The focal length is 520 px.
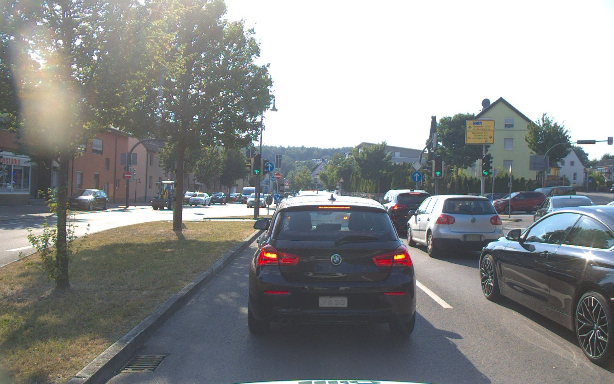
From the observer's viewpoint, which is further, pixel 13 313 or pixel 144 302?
pixel 144 302

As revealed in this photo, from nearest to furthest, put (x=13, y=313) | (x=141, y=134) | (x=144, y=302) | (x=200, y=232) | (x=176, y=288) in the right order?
1. (x=13, y=313)
2. (x=144, y=302)
3. (x=176, y=288)
4. (x=141, y=134)
5. (x=200, y=232)

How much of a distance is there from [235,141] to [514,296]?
11.5 meters

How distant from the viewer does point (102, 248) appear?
488 inches

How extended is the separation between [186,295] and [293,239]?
262cm

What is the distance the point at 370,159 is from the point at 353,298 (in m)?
59.7

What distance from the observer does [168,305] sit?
624cm

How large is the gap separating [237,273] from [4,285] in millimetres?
3823

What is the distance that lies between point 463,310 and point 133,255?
23.9 feet

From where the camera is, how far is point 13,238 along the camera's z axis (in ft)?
52.2

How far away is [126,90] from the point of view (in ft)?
22.2

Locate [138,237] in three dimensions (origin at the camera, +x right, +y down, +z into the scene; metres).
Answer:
(-5.10, 1.36, 15.15)

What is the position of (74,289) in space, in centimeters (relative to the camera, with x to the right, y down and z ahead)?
(-315, 128, 687)

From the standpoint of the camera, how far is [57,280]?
6845 millimetres

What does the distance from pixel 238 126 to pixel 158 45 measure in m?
9.91

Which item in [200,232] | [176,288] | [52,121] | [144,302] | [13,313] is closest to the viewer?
[13,313]

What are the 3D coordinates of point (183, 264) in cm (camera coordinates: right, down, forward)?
(-240, 134, 961)

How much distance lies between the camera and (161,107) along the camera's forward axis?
15.3m

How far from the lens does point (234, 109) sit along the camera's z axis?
17.1 meters

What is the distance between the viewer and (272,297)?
4825 mm

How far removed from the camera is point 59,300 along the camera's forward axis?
6.38m

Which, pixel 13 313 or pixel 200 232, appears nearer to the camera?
pixel 13 313

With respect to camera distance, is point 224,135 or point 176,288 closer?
point 176,288
